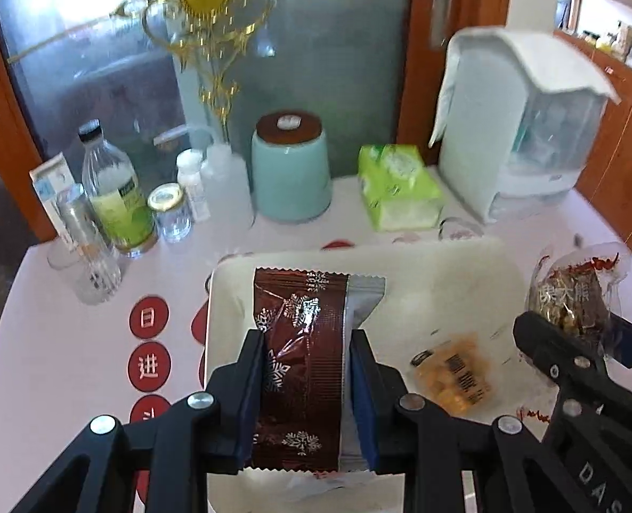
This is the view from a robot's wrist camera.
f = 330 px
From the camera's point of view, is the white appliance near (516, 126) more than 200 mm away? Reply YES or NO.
YES

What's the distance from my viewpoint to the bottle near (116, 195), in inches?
13.7 in

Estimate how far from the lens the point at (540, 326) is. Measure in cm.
11.4 cm

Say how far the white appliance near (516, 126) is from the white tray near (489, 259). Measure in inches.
6.8 in

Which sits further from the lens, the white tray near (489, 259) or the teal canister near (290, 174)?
the teal canister

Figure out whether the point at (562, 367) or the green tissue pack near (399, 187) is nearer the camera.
the point at (562, 367)

